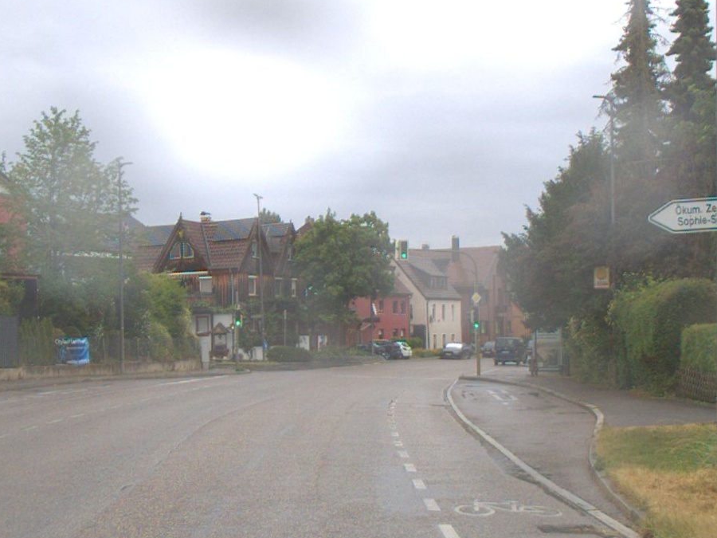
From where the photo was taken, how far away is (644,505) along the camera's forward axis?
37.8 feet

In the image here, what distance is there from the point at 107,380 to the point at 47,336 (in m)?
2.65

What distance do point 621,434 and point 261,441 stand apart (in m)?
5.69

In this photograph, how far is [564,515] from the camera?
1201 centimetres

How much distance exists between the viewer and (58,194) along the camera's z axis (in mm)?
53202

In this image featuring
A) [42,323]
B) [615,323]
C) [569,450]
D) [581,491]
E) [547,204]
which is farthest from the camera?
[547,204]

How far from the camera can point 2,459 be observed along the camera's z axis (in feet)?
54.7

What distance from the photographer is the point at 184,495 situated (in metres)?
13.1

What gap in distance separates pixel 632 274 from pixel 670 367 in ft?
22.0

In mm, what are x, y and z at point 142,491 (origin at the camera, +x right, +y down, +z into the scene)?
(-2320, 2271, 13642)

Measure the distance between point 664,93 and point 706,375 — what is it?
2216cm

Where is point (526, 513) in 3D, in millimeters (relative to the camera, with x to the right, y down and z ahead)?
(1582, 2193, 12047)

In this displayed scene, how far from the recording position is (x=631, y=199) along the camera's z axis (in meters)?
38.2

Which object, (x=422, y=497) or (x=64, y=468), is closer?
(x=422, y=497)

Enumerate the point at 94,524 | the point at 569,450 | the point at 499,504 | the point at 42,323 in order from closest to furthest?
the point at 94,524 → the point at 499,504 → the point at 569,450 → the point at 42,323

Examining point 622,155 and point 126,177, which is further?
point 126,177

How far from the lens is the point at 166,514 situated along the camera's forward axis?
38.3 ft

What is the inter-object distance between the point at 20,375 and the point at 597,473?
31.8 meters

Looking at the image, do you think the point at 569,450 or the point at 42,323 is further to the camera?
the point at 42,323

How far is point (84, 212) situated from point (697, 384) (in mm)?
32107

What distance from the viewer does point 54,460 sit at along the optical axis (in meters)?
16.7

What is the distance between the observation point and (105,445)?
19232 millimetres

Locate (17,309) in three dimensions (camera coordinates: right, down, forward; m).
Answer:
(-11.65, 1.31, 43.49)
